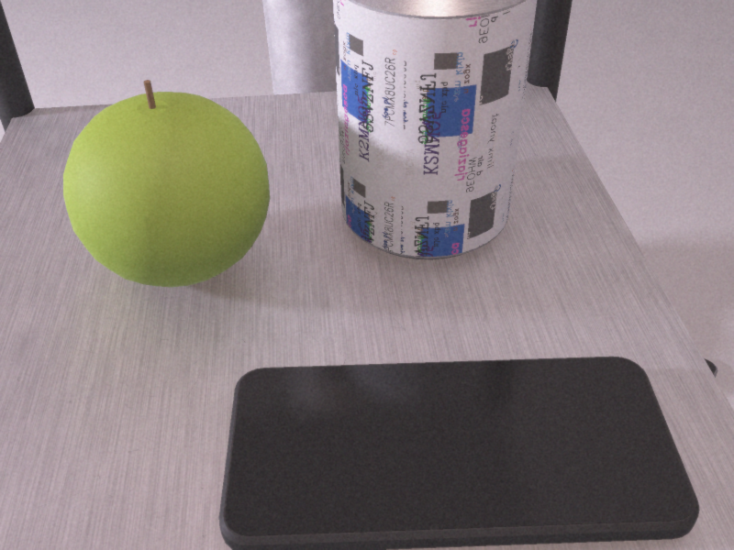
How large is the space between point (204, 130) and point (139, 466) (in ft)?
0.384

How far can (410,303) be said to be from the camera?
1.012ft

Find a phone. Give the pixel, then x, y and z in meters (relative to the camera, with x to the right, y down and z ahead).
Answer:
(451, 456), at (0.026, 0.056, 0.243)

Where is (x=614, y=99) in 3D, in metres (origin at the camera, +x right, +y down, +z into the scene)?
(0.332, -0.236, 1.061)

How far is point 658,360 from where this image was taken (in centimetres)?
28.4

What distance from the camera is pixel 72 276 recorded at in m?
0.323

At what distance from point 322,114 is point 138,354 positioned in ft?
0.611

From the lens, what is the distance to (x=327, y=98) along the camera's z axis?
436 millimetres

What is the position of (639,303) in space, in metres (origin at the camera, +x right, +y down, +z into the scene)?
(0.106, 0.011, 0.307)

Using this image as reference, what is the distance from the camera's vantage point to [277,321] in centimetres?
30.2

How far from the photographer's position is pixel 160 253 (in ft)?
0.915

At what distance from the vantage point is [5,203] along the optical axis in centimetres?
36.3

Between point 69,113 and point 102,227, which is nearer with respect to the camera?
point 102,227

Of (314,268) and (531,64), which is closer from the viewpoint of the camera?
(314,268)

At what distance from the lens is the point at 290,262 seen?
32.8cm

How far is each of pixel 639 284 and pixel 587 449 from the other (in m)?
0.096

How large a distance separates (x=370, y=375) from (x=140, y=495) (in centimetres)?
8.3

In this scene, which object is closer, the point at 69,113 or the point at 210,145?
the point at 210,145
